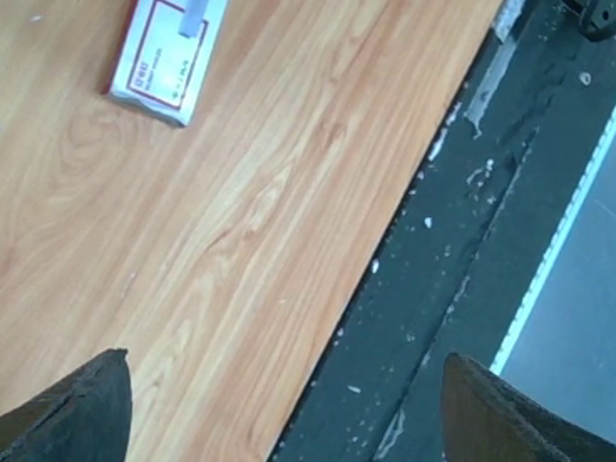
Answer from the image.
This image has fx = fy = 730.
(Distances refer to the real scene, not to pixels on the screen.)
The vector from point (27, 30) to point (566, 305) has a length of 37.5 centimeters.
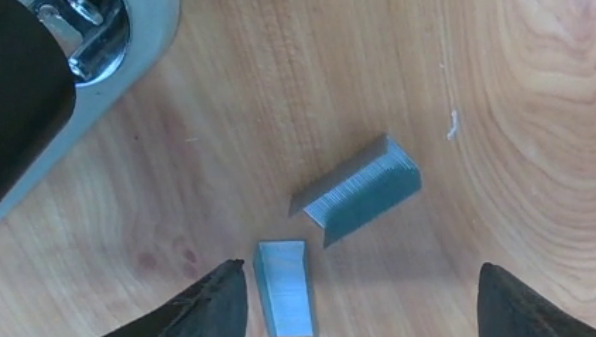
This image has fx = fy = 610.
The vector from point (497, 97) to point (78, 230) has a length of 10.6 centimeters.
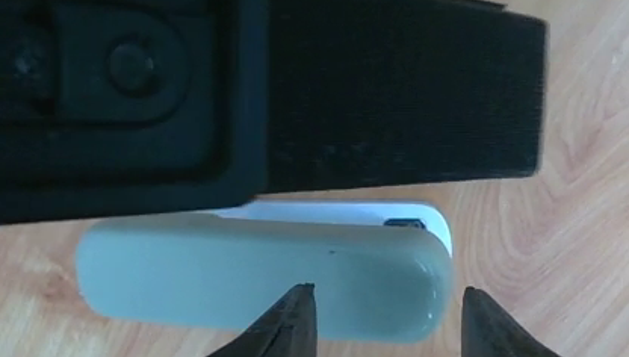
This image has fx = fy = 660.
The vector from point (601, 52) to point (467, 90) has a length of 13.3 centimeters.
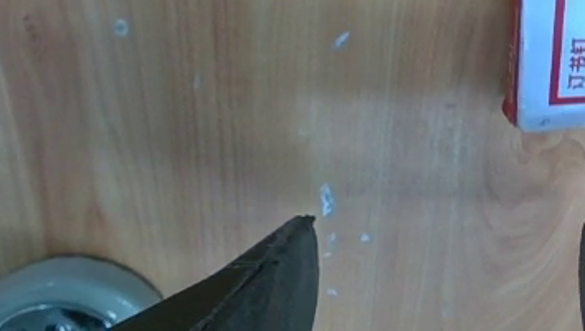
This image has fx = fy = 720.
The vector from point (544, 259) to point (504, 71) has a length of 5.2 centimeters.
